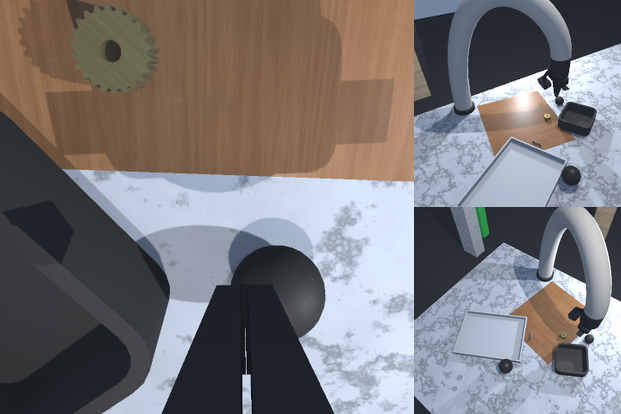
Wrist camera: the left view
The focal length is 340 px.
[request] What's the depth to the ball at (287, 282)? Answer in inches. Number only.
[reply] 4.7
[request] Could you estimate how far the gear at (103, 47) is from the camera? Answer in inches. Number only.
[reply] 4.5
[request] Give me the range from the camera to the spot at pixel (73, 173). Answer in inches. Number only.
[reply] 5.7
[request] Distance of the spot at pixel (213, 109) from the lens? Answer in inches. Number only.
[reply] 5.1
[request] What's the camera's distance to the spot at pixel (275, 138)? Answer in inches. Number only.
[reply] 5.2
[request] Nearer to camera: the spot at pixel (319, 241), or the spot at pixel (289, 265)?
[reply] spot at pixel (289, 265)
